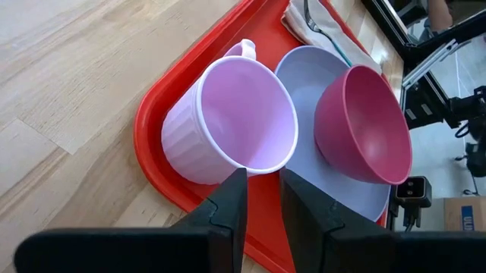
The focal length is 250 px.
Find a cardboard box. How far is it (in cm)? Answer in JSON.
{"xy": [465, 208], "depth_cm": 268.7}
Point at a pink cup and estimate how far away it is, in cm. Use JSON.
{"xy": [230, 131], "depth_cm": 25.0}
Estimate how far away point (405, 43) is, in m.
0.669
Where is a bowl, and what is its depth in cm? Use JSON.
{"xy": [365, 98], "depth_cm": 34.8}
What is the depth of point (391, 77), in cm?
59.6
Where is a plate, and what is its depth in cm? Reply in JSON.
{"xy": [309, 67], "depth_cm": 35.7}
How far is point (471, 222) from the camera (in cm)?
255.4
